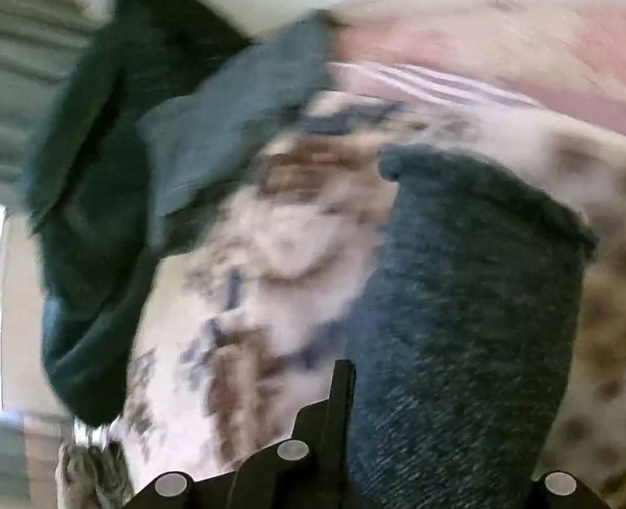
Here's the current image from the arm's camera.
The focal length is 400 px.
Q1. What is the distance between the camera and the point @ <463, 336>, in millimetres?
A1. 63 millimeters.

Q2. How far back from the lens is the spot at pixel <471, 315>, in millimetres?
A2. 64 millimeters.

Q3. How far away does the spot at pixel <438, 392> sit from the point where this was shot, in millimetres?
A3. 60 millimeters.

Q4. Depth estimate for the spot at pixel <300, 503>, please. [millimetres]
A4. 63 millimeters.

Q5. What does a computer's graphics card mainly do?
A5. It produces the images that are shown on the screen.

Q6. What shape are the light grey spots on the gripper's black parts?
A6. Round, like small discs

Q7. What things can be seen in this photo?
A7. There are dark blue and green pieces of cloth, a patterned cream and brown blanket, some pink fabric, and a black gripper.

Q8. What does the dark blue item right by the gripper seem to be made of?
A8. It seems to be made of a soft woven or knitted fabric.

